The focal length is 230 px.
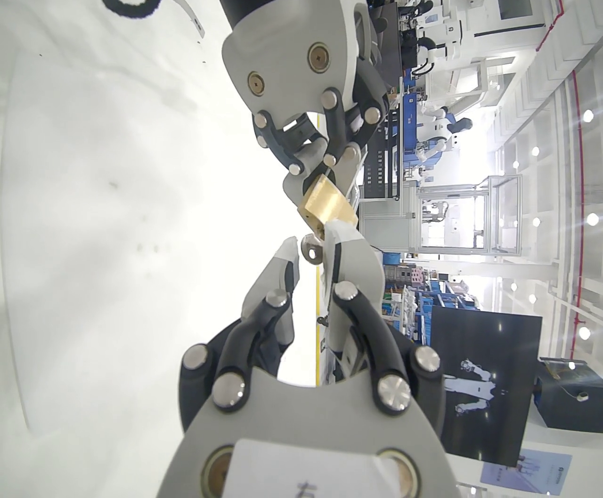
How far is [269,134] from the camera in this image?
141mm

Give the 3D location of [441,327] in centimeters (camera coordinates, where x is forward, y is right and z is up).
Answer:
(192.5, 120.8, -79.7)

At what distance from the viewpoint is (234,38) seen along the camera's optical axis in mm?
114

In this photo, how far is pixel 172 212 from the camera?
9.86 inches

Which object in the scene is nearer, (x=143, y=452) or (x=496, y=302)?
(x=143, y=452)

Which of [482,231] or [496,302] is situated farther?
[496,302]

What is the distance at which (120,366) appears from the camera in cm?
20.2

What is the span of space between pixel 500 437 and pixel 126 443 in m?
2.841

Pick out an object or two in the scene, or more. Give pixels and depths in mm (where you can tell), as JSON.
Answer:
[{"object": "padlock", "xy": [327, 204], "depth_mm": 154}, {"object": "small silver key", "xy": [310, 251]}]

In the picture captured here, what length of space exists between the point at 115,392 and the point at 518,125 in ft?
26.838

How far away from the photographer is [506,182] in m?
2.582

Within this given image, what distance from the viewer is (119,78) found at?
0.195 meters

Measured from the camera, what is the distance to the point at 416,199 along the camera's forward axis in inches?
117.31

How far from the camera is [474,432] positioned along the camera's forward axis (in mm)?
1788

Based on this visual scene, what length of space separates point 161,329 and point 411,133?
113.56 inches

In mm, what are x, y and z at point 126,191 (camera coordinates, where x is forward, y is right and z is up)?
(207, -171, 44)

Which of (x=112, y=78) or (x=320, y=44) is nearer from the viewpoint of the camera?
(x=320, y=44)

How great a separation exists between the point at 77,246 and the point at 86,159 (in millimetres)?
75
